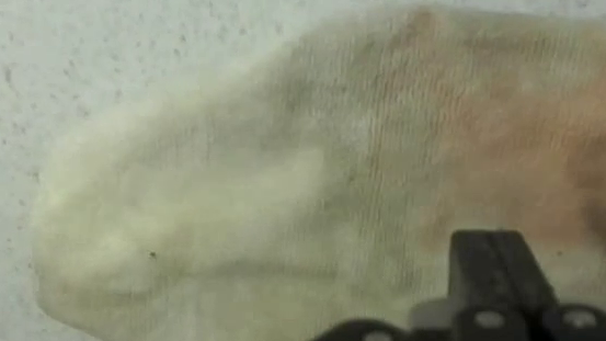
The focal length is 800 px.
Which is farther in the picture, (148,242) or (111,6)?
(148,242)

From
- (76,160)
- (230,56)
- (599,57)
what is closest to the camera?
(599,57)

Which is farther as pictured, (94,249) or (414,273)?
(94,249)

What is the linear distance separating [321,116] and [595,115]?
98 millimetres

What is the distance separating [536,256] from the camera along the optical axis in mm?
298

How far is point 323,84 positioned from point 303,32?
0.068 feet

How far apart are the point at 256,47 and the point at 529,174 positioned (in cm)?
11.1

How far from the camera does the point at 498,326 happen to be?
125 mm

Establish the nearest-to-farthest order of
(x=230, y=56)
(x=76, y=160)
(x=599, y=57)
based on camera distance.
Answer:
(x=599, y=57), (x=230, y=56), (x=76, y=160)

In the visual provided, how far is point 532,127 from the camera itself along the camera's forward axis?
0.932ft

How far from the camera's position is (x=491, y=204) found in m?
0.295

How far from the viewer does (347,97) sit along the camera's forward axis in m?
0.296

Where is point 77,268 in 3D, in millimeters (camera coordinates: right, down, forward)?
(-96, 42, 346)

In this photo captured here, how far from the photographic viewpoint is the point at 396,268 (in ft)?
1.018

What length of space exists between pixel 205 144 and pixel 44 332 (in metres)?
0.120

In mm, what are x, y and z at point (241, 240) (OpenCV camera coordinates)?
(-25, 28, 324)

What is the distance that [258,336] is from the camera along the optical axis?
0.335 m

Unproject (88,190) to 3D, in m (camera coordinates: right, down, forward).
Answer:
(-0.088, 0.008, 0.333)

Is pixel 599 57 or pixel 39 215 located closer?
pixel 599 57

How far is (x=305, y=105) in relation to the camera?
0.301 m

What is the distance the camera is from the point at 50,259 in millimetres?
347

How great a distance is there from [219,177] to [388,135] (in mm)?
70

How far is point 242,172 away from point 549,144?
0.116 meters
